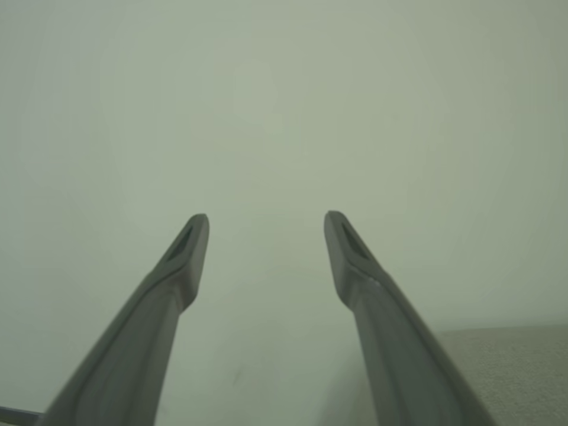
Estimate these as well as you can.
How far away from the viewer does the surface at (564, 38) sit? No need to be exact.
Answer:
12 in
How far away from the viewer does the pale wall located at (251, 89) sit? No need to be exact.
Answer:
14 in
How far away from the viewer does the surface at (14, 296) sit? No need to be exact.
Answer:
18 in
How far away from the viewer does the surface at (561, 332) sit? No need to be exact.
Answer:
13 in
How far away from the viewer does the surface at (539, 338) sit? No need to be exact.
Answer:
13 in
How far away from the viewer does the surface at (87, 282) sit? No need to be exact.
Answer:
17 in
